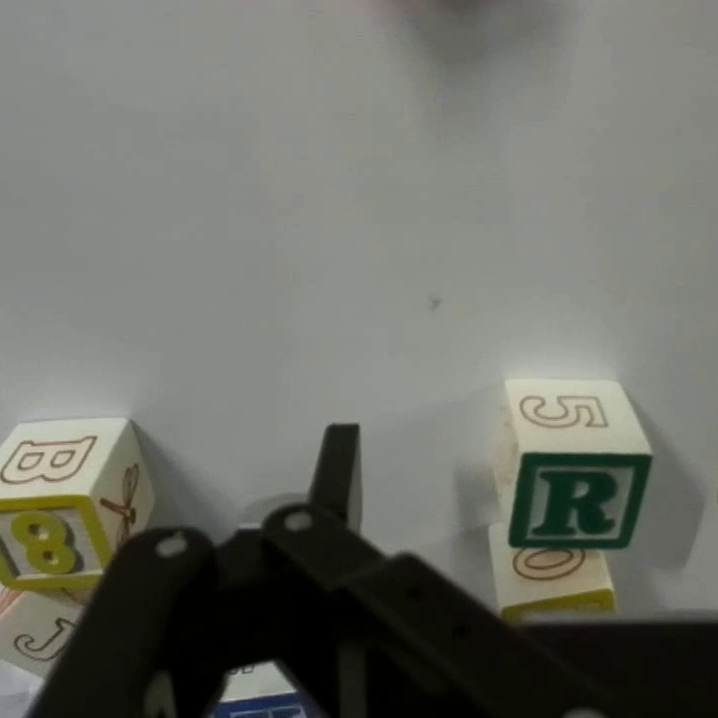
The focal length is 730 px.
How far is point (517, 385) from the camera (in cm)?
18.3
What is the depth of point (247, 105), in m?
0.150
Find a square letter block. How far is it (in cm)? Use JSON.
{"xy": [60, 500], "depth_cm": 16.4}
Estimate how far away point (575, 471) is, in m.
0.163
